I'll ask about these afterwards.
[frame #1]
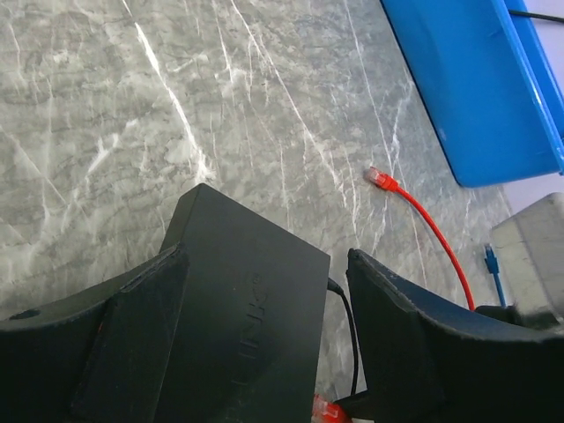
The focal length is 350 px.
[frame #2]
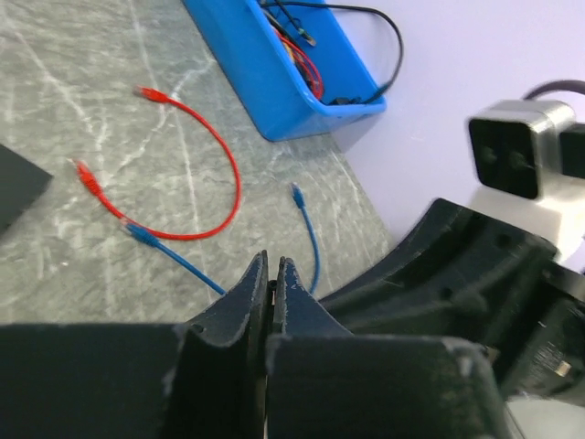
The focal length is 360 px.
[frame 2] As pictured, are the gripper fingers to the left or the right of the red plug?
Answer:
Right
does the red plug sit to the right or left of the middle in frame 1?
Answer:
Right
